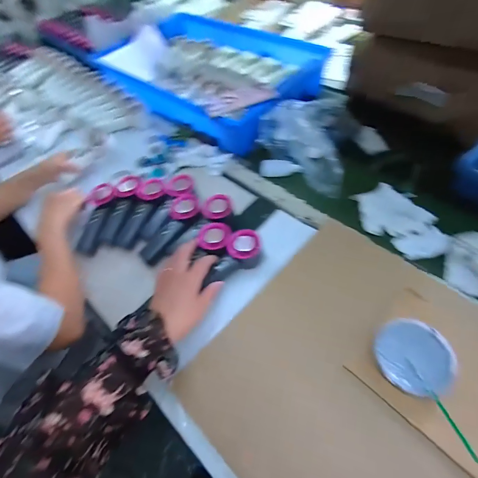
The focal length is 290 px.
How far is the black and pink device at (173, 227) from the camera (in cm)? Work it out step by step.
Opposite edges: (196, 196), (144, 261)
Actual size ≈ 16.3 cm
Apparent size = √((196 − 144)² + (261 − 196)²) = 83 px
Distance = focal length × actual size / apparent size = 290 × 16.3 / 83 = 57.0 cm
